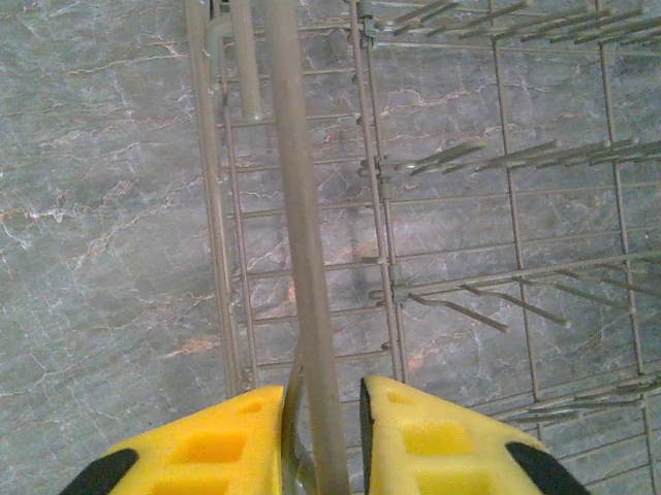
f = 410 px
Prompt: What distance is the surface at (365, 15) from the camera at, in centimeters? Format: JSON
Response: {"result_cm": 32.4}

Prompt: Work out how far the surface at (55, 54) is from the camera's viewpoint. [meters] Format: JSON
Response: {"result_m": 0.265}

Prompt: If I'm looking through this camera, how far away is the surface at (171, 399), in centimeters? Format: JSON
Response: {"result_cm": 27.3}

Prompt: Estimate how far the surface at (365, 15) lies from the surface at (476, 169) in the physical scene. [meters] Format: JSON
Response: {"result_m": 0.156}

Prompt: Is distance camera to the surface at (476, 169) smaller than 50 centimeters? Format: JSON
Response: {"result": true}

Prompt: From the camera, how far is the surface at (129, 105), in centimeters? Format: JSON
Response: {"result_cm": 27.6}

